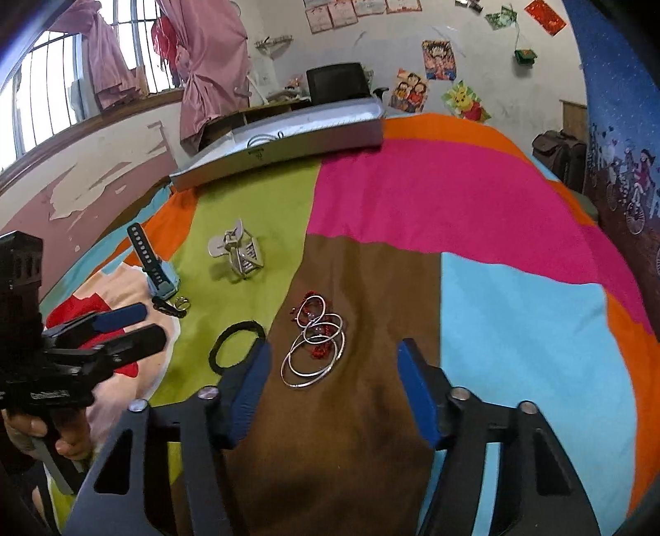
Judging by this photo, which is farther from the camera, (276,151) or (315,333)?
(276,151)

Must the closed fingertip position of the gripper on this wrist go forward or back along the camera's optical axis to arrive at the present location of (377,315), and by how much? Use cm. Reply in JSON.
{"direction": "forward", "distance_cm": 5.1}

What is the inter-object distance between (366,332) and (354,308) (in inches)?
0.87

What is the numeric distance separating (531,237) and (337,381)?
0.702 ft

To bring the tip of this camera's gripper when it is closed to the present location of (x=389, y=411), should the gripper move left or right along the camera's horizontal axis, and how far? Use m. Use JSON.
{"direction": "right", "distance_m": 0.031}

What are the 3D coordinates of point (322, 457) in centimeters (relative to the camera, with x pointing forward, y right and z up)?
(11.5, -0.6, -10.0)

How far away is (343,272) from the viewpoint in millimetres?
209

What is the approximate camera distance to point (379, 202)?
0.792ft

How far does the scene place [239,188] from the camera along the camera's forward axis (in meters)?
0.324

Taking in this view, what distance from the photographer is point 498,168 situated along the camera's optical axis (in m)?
0.225

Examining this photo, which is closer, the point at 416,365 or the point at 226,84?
the point at 416,365

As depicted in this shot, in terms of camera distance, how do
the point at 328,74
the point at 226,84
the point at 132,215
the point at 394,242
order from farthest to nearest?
1. the point at 328,74
2. the point at 226,84
3. the point at 132,215
4. the point at 394,242

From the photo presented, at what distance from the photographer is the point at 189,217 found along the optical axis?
0.339 m

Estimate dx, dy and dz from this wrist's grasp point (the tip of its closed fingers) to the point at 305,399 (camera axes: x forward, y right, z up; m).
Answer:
(0.017, -0.019, -0.041)

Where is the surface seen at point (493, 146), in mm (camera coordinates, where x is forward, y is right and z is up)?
(250, 209, 172)

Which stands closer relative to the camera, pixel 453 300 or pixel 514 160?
pixel 453 300

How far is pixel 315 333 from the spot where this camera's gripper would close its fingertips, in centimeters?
5.6

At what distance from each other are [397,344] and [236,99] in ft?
6.063

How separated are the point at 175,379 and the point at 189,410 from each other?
0.152m

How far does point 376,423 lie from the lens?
12.6 centimetres

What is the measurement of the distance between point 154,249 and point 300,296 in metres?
0.280

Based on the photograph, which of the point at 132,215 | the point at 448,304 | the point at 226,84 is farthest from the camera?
the point at 226,84

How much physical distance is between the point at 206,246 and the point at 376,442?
0.944ft

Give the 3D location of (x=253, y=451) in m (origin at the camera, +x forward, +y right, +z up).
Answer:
(0.122, -0.050, -0.106)

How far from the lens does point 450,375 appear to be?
13.8 centimetres

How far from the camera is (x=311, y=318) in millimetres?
192

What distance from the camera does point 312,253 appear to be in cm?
23.1
